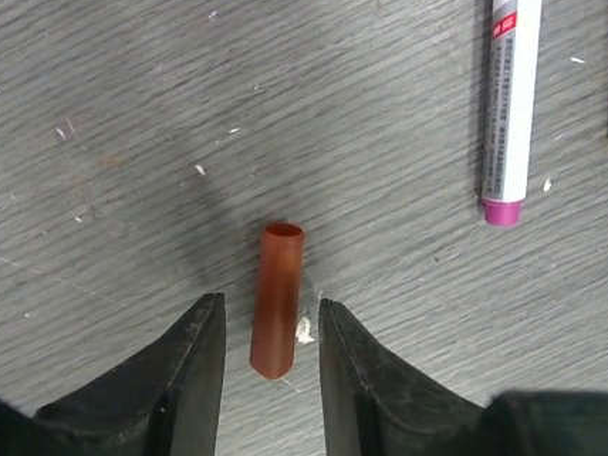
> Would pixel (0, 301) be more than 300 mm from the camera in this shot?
no
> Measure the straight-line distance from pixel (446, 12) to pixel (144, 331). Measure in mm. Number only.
116
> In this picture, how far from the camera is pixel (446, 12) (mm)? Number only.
136
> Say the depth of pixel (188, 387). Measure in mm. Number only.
92
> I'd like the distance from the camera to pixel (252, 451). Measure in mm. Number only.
178
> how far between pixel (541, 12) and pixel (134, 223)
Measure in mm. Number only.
115
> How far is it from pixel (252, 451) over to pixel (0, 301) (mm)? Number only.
90
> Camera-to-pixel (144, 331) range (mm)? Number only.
156
